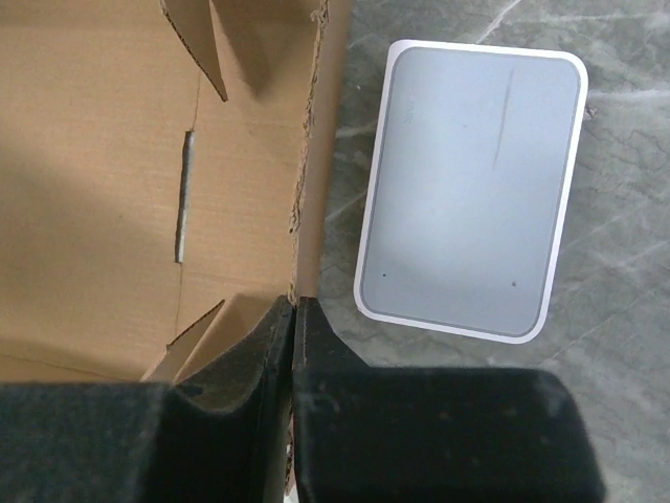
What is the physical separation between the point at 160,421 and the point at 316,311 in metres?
0.091

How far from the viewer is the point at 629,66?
17.5 centimetres

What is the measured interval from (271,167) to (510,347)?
0.124 metres

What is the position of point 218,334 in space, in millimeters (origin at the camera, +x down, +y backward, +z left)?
(35, -192, 50)

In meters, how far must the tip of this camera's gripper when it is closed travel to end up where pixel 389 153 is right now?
0.066

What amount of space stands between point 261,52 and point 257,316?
0.113 m

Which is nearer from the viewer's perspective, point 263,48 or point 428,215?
point 428,215

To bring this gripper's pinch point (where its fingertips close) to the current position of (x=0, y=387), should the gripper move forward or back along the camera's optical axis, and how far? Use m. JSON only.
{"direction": "back", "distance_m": 0.116}

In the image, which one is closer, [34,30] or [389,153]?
[389,153]

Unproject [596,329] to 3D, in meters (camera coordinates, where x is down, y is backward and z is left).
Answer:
(0.031, -0.183, -0.103)

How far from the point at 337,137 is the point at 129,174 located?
9.6cm

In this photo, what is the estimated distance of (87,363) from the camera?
210 millimetres

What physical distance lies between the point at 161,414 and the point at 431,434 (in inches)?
0.76

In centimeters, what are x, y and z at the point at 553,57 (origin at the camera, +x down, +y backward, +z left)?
(-6.7, -15.8, -7.5)

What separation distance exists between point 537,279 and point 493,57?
0.080 m

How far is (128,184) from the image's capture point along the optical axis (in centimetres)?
20.3

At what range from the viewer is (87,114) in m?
0.204

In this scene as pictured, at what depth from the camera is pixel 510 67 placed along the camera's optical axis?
0.525ft

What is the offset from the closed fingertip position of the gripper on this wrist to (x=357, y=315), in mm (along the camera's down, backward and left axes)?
(10, -47, -22)

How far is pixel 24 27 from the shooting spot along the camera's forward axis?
8.12 inches

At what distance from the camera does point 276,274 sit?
0.647 feet

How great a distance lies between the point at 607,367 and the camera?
184mm

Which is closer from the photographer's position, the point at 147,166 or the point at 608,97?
the point at 608,97

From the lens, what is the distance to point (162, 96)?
0.652ft

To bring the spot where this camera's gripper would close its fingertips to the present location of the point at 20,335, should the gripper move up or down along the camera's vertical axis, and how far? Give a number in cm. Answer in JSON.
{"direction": "down", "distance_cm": 2.3}
